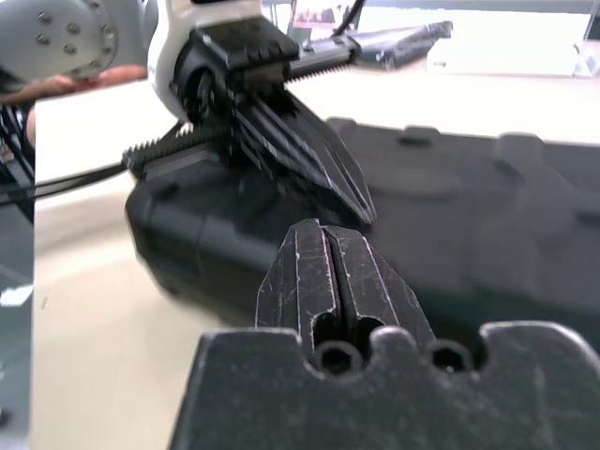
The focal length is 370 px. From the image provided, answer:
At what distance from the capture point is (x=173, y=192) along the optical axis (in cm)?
16.9

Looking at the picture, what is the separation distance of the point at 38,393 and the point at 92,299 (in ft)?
0.177

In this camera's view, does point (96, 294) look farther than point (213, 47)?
Yes

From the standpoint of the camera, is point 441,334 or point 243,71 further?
point 243,71

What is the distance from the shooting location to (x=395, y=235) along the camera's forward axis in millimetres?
139

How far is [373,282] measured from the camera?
6.9cm

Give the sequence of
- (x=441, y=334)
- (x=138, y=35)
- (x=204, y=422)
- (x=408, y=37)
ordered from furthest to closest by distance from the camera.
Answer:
(x=408, y=37) → (x=138, y=35) → (x=441, y=334) → (x=204, y=422)

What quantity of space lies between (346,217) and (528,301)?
0.067m

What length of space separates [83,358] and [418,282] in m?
0.154

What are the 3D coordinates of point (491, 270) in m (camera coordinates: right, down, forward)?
(0.066, 0.016, 0.124)

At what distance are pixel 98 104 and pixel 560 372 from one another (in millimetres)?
608

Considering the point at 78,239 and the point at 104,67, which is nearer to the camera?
the point at 104,67

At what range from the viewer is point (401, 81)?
19.28 inches

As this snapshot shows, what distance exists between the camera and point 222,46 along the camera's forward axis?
0.483ft

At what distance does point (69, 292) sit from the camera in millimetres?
206

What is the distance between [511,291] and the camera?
116 mm

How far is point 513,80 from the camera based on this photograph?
44.9cm

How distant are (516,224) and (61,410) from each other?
0.197 metres

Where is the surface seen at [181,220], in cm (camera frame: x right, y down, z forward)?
(-4.9, -0.2, 15.8)

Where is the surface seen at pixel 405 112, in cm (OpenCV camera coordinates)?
(11.5, -11.8, 38.9)

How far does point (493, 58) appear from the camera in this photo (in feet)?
1.593

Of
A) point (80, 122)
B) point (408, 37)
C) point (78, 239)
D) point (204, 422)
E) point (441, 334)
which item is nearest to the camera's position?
point (204, 422)

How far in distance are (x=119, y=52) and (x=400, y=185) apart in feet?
0.537
